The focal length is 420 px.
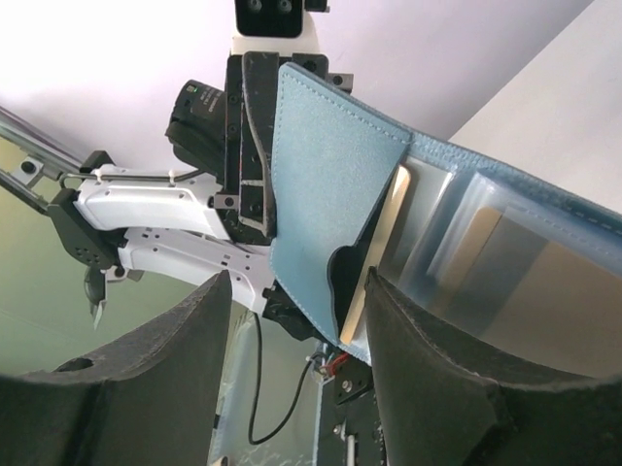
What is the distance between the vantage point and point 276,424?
666mm

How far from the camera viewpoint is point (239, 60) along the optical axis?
251 mm

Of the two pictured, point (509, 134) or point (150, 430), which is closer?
point (150, 430)

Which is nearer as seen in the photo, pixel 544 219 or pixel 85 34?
pixel 544 219

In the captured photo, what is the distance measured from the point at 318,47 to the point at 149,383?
0.830 ft

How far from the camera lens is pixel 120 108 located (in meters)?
0.738

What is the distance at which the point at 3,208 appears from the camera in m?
1.238

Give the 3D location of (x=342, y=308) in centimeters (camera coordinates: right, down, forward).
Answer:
(1.3, 3.1, 17.2)

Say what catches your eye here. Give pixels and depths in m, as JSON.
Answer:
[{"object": "pale credit card", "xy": [379, 248], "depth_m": 0.149}]

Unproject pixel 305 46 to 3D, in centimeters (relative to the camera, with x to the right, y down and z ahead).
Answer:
(-0.4, -11.9, 26.7)

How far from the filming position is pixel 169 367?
77mm

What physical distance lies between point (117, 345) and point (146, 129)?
29.97 inches

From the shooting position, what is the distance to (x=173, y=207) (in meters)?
0.420

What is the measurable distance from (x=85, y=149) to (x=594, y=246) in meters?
0.901

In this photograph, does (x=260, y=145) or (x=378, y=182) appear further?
(x=260, y=145)

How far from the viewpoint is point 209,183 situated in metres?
0.411

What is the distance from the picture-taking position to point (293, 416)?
2.070ft
